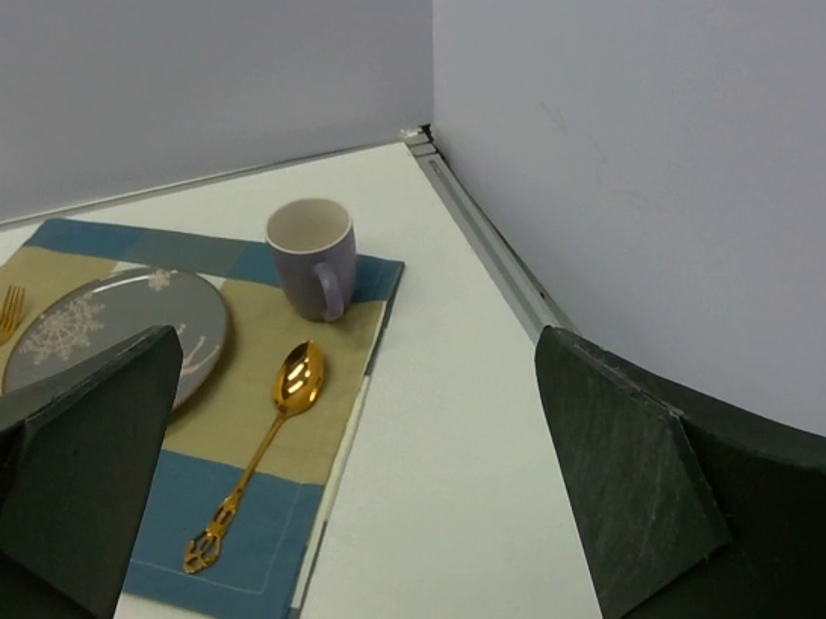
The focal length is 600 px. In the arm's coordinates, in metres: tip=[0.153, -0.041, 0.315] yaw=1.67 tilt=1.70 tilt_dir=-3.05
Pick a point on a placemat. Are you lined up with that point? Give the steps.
Placemat: pixel (215, 433)
Going straight down, the gripper lands: below the image
Offset right in the image ≈ -0.151 m
Offset up in the image ≈ 0.173 m
Image right, in the arm's axes = (cos(yaw), sin(yaw)) = (cos(1.67), sin(1.67)) = (-0.099, 0.995)
Image up, in the arm's axes = (-sin(yaw), cos(yaw)) = (-0.995, -0.099)
Move = offset right × image right + offset up × image up = -0.151 × (-0.099, 0.995) + 0.173 × (-0.995, -0.099) = (-0.157, -0.167) m
Target = tip + move = (0.153, -0.041) + (-0.157, -0.167) = (-0.004, -0.208) m
Length of the move = √((-0.157)² + (-0.167)²) = 0.229 m
Lined up (within 0.02 m)? 0.229 ≥ 0.02, so no
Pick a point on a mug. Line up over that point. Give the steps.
Mug: pixel (309, 232)
Going straight down, the gripper lands: below the image
Offset right in the image ≈ -0.072 m
Offset up in the image ≈ 0.347 m
Image right, in the arm's axes = (cos(yaw), sin(yaw)) = (cos(1.67), sin(1.67)) = (-0.099, 0.995)
Image up, in the arm's axes = (-sin(yaw), cos(yaw)) = (-0.995, -0.099)
Move = offset right × image right + offset up × image up = -0.072 × (-0.099, 0.995) + 0.347 × (-0.995, -0.099) = (-0.338, -0.106) m
Target = tip + move = (0.153, -0.041) + (-0.338, -0.106) = (-0.185, -0.147) m
Length of the move = √((-0.338)² + (-0.106)²) = 0.354 m
Lined up before the move (within 0.02 m)? 0.354 ≥ 0.02, so no
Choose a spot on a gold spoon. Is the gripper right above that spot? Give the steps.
Gold spoon: pixel (303, 368)
Going straight down, the gripper lands: below the image
Offset right in the image ≈ -0.077 m
Offset up in the image ≈ 0.220 m
Image right, in the arm's axes = (cos(yaw), sin(yaw)) = (cos(1.67), sin(1.67)) = (-0.099, 0.995)
Image up, in the arm's axes = (-sin(yaw), cos(yaw)) = (-0.995, -0.099)
Move = offset right × image right + offset up × image up = -0.077 × (-0.099, 0.995) + 0.220 × (-0.995, -0.099) = (-0.211, -0.098) m
Target = tip + move = (0.153, -0.041) + (-0.211, -0.098) = (-0.058, -0.139) m
Length of the move = √((-0.211)² + (-0.098)²) = 0.233 m
Lined up (within 0.02 m)? 0.233 ≥ 0.02, so no
